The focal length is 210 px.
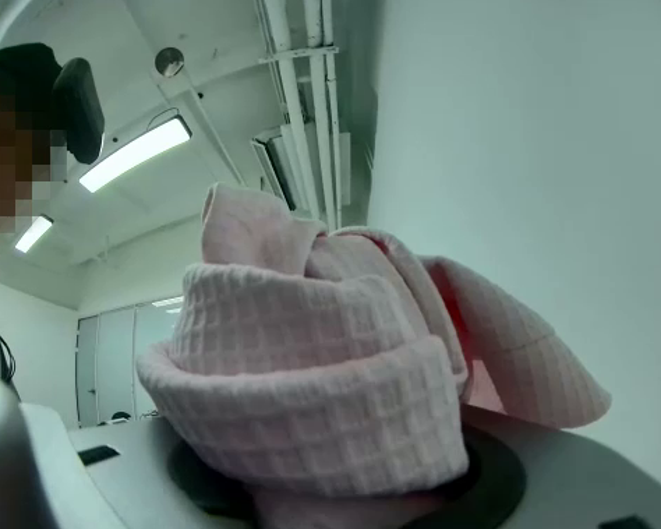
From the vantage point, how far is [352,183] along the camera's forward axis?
2.489 meters

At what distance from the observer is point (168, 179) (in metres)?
2.160

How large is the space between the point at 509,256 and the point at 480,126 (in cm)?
33.4

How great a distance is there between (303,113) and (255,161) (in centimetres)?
104.1

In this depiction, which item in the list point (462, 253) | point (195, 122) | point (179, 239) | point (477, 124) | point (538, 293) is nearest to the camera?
point (538, 293)

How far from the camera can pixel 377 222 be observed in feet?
6.001

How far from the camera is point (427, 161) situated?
733 millimetres

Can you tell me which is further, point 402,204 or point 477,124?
point 402,204

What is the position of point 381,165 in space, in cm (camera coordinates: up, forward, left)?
(70.4, 140.7, -34.9)

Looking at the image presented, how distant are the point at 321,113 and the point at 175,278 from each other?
2.887 meters

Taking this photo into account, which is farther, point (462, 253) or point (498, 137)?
point (462, 253)

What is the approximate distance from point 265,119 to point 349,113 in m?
0.859

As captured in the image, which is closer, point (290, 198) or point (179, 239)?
point (290, 198)

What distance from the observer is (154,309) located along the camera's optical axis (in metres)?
3.047

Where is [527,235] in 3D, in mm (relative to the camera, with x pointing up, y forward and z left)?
(73, 342, -414)

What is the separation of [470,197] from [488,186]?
0.084 meters

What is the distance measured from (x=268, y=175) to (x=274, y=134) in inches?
15.98

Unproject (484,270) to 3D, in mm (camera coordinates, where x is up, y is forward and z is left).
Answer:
(-7, 507, -431)

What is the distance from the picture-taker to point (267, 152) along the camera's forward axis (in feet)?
5.373

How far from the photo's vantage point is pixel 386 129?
3.664 ft

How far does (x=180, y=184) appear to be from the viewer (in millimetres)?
2299

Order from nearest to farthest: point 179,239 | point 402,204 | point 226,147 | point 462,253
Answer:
point 462,253, point 402,204, point 226,147, point 179,239

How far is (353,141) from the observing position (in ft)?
6.345
